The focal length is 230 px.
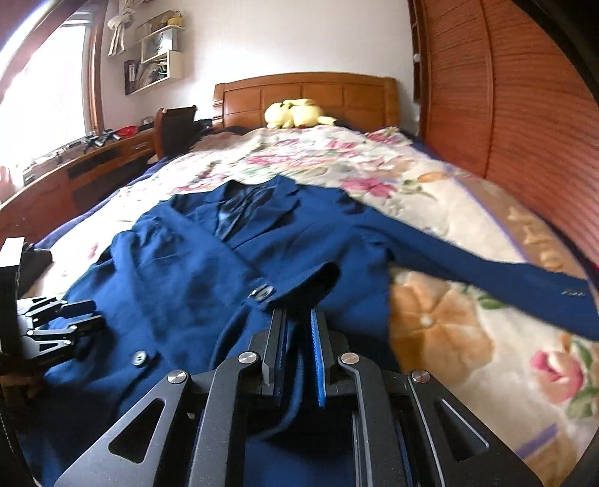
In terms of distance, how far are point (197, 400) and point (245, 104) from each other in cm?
187.5

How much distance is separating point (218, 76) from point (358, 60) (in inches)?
43.73

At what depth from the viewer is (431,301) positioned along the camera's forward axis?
0.656 ft

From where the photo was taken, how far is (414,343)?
0.17 m

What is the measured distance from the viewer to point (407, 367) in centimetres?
15.0

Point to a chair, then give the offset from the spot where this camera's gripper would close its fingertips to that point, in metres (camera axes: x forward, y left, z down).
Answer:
(176, 127), offset (0.962, 0.716, -0.763)

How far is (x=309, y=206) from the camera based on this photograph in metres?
0.36

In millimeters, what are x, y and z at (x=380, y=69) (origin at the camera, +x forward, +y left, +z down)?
(1282, -629, -1385)

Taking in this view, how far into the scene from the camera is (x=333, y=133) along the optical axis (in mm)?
1235

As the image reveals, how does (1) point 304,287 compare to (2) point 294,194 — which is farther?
(2) point 294,194

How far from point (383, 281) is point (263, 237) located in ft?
0.52

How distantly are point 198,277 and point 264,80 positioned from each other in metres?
1.76

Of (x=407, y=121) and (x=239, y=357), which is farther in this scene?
(x=407, y=121)

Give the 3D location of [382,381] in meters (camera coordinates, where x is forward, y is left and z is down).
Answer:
(0.064, -0.027, 0.043)

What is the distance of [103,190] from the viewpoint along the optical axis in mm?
1056

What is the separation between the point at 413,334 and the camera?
0.571 feet

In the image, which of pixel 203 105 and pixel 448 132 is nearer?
pixel 448 132

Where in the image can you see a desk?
(75, 169)

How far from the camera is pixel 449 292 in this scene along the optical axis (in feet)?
0.68
